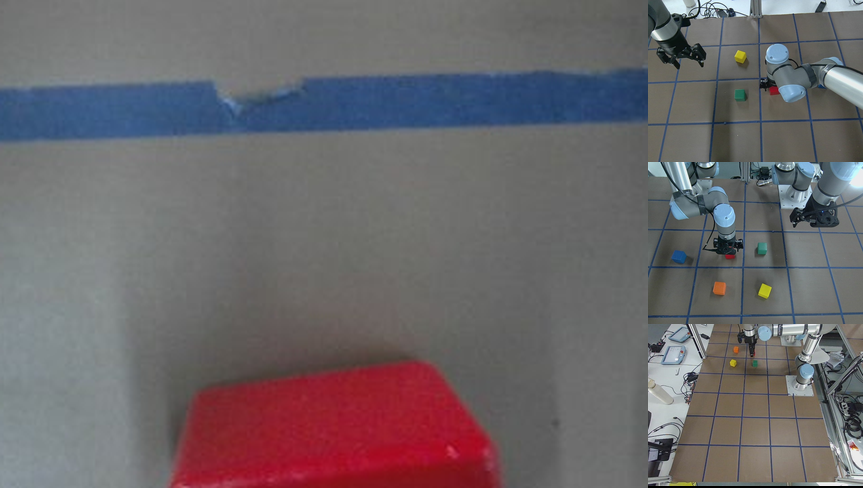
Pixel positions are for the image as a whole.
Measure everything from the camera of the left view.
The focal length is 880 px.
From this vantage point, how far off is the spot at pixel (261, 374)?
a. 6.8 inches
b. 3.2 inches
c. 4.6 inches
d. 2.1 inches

a

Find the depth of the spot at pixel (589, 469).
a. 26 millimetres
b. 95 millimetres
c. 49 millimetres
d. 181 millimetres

d

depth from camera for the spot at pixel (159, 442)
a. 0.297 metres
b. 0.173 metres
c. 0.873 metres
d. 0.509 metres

b

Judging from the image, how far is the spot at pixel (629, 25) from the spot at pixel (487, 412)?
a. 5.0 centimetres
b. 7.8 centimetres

b

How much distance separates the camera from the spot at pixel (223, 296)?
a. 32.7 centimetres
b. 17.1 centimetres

b

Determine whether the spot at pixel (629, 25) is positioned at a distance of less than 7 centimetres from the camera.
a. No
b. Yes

a

